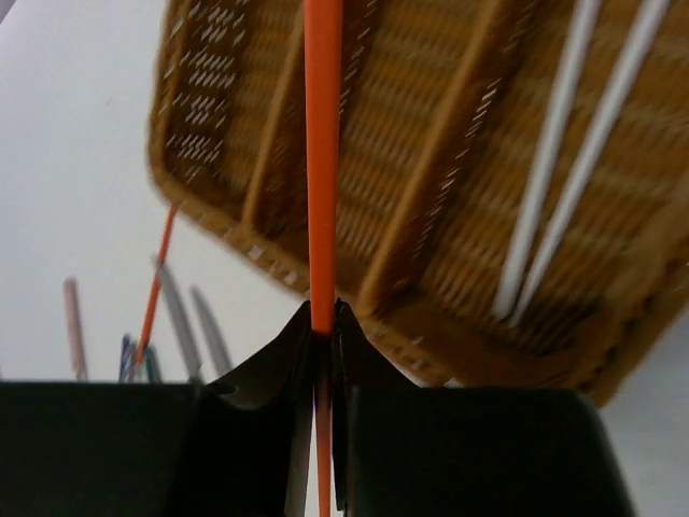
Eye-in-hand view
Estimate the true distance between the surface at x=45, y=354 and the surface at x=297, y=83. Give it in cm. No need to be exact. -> I get 57cm.
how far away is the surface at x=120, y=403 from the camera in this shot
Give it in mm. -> Roughly 33mm.
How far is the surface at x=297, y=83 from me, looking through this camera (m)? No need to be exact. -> I'd say 0.22m.
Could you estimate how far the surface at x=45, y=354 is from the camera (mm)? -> I'd say 578mm.
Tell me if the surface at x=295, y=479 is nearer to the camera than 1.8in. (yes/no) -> no
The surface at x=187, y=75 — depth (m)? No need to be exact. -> Estimated at 0.27m.
